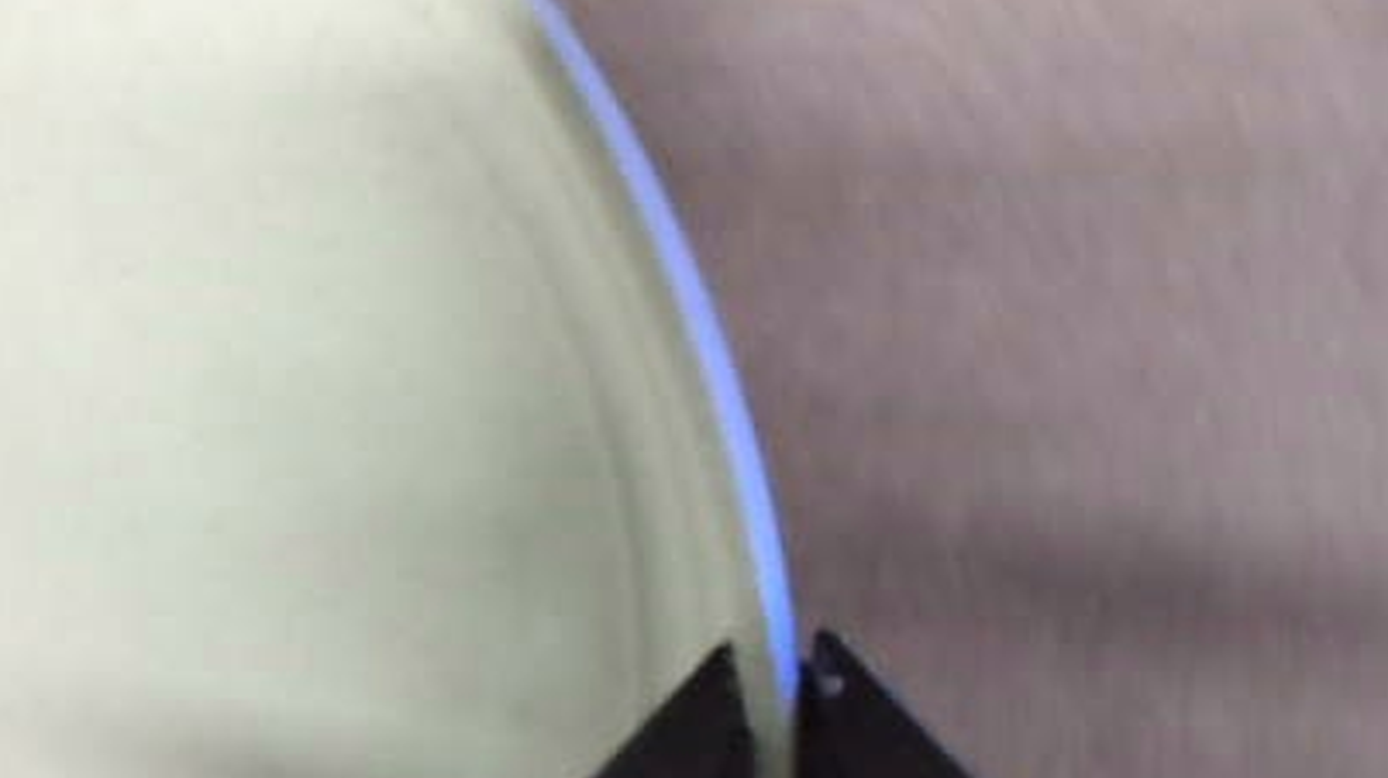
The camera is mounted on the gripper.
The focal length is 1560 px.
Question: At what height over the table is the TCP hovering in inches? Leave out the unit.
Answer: 6.4

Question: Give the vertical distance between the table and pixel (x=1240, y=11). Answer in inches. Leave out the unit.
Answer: 0.0

